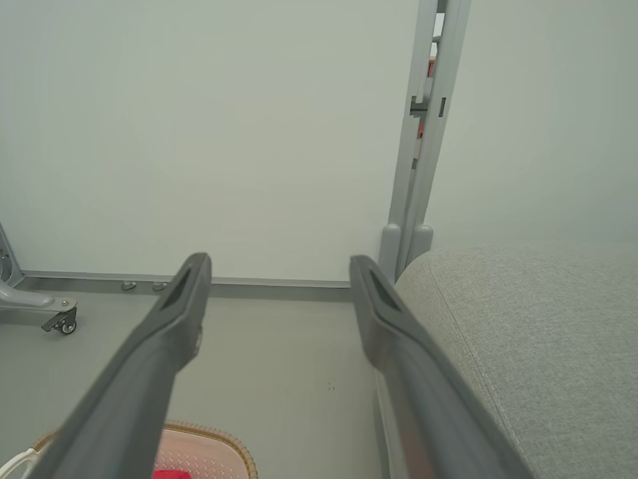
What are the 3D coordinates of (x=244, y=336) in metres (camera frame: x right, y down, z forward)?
(-0.161, 0.211, 0.750)

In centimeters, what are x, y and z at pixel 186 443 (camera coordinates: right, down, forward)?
(-16.4, 25.6, 41.7)

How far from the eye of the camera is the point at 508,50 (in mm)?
611

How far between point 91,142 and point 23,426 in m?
0.54

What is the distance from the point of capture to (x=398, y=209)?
29.46 inches

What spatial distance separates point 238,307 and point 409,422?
2.621 ft

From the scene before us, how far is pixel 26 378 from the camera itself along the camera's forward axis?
600 mm

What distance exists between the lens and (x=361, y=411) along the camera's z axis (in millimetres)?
615

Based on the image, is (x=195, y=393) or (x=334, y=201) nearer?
(x=195, y=393)

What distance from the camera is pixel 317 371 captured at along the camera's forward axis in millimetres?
683

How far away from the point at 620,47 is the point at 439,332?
60.1 cm

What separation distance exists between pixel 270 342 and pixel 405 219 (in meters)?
0.38

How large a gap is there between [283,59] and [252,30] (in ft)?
0.23

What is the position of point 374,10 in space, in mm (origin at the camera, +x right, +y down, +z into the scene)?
(91, -375, 577)

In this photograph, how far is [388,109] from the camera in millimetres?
653

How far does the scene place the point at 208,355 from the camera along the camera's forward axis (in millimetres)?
695

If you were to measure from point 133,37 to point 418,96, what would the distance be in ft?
1.70

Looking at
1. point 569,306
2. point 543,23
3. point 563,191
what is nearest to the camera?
point 569,306

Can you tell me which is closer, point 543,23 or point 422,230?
point 543,23

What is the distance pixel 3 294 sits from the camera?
663 mm

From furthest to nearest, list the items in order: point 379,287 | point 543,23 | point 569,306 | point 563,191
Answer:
point 563,191, point 543,23, point 569,306, point 379,287

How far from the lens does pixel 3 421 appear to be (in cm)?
52.2
